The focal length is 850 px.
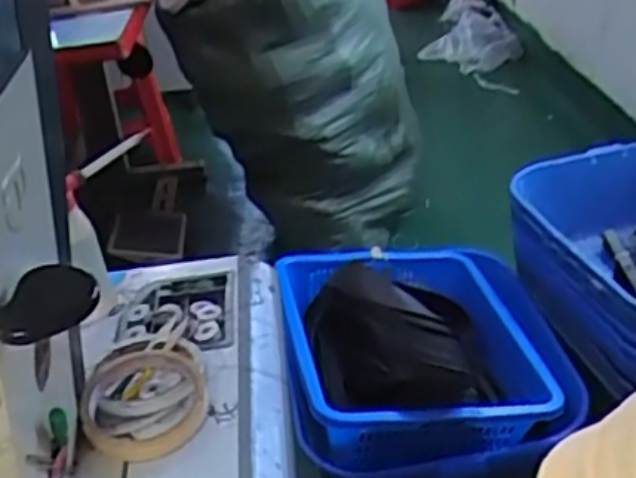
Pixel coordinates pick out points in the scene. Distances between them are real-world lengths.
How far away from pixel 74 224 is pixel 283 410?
234mm

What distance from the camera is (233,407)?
0.64 m

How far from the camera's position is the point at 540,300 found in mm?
1603

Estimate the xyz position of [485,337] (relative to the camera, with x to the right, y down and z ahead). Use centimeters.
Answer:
(28.9, 17.0, 147.1)

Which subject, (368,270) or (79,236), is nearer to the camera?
(79,236)

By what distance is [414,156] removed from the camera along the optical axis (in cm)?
231.8

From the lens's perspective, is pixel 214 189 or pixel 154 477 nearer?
pixel 154 477

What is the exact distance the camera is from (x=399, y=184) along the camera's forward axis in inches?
87.99

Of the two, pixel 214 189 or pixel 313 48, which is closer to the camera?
pixel 313 48

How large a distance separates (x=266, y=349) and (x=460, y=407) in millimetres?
654

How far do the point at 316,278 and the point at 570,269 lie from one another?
0.51 metres

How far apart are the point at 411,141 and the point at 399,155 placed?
10.1 centimetres

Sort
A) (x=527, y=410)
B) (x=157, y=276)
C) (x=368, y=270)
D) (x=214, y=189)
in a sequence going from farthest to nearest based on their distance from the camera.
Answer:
(x=214, y=189) → (x=368, y=270) → (x=527, y=410) → (x=157, y=276)

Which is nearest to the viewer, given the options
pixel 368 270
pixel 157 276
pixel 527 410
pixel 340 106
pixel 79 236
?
pixel 79 236

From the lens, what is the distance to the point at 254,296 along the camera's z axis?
777 millimetres

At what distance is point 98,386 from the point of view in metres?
0.63

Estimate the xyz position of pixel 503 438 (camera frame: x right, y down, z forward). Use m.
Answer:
(0.293, 0.316, 1.349)

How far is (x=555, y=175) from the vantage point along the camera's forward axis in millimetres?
1730

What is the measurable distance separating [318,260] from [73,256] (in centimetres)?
98.0

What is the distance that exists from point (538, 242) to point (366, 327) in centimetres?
36.9

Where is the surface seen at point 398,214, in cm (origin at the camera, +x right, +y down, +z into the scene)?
(20.7, -6.3, 220.0)

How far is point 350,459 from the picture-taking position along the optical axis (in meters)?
1.32

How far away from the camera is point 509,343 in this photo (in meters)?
1.46
